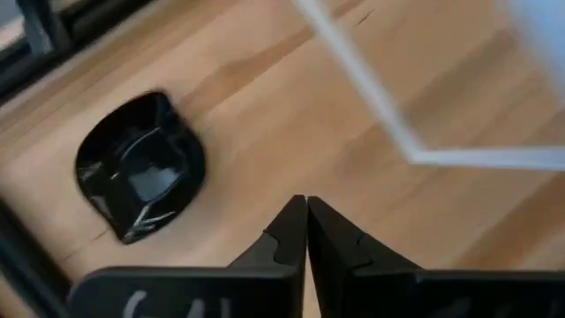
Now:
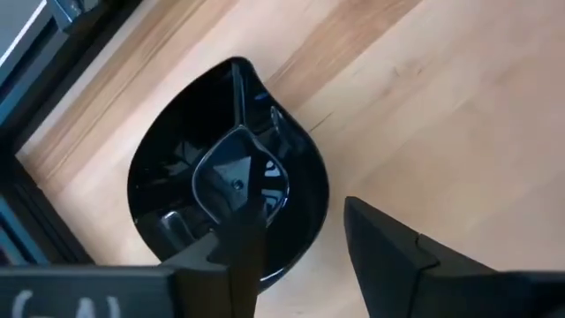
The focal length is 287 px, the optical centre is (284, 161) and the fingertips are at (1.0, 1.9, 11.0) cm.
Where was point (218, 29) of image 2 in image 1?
[147, 71]
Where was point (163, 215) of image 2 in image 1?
[111, 175]
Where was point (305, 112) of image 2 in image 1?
[197, 125]
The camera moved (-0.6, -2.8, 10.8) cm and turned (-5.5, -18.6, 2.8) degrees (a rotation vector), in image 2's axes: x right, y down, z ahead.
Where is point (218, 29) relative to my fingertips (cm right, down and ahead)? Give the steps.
Same point in image 1: (147, 71)
Lens distortion: small
Without the rotation = (147, 71) rotated by (5.5, 18.6, -2.8) degrees = (242, 54)
Shift in y = 54 - 29 = 25 px
Pixels from centre = 54 - 161 = -107 px
Depth = (focal length * move down - pixels from centre * move ahead) / shift = (287 * (-2.8) - (-107) * 10.8) / 25 = (-803.6 - (-1155.6)) / 25 = 352 / 25 = 14.1 cm
Right of the camera = (x - centre x) * depth / focal length = (218 - 284) * 14.1 / 287 = -3.2 cm
Down from the camera = (y - centre y) * depth / focal length = (29 - 161) * 14.1 / 287 = -6.5 cm
Offset = (right, down, depth) - fingertips = (-3.2, -6.5, 14.1) - (1.0, 1.9, 11.0) = (-4.2, -8.4, 3.1) cm
Between the fingers? no
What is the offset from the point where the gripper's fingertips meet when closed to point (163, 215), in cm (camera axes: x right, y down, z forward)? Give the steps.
Same point in image 1: (111, 175)
Lens distortion: small
Without the rotation = (111, 175) rotated by (5.5, 18.6, -2.8) degrees = (221, 152)
Shift in y = 152 - 215 = -63 px
Pixels from centre = 152 - 161 = -9 px
Depth = (focal length * move down - pixels from centre * move ahead) / shift = (287 * (-2.8) - (-9) * 10.8) / (-63) = (-803.6 - (-97.2)) / (-63) = -706.4 / (-63) = 11.2 cm
Right of the camera = (x - centre x) * depth / focal length = (163 - 284) * 11.2 / 287 = -4.7 cm
Down from the camera = (y - centre y) * depth / focal length = (215 - 161) * 11.2 / 287 = 2.1 cm
Offset = (right, down, depth) - fingertips = (-4.7, 2.1, 11.2) - (1.0, 1.9, 11.0) = (-5.7, 0.2, 0.2) cm
Between the fingers? no
